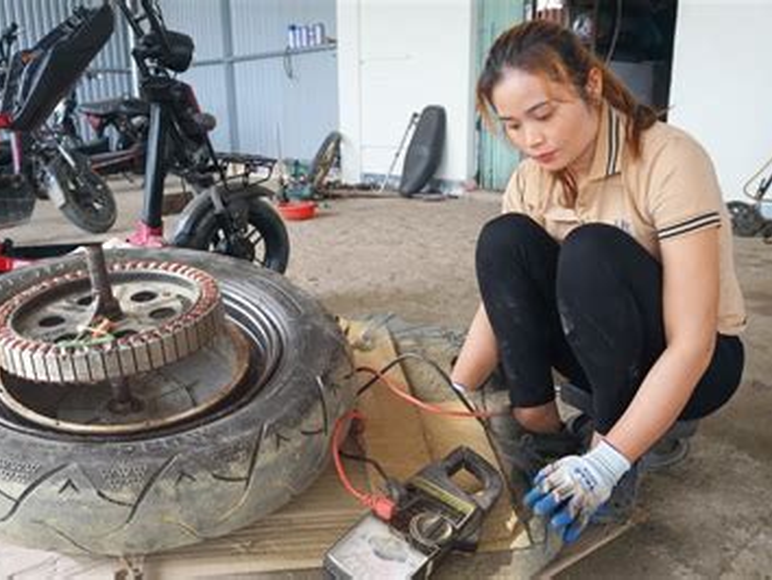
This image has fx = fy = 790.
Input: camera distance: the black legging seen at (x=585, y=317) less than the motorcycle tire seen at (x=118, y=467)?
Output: No
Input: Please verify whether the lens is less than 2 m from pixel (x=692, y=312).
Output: Yes
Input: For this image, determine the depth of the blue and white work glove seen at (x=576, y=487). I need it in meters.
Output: Around 1.008 m
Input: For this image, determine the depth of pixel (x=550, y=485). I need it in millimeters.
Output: Around 1018 mm
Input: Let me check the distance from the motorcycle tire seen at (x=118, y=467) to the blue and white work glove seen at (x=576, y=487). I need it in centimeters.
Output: Around 56.8 cm
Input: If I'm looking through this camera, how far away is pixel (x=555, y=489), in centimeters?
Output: Around 101.2 cm
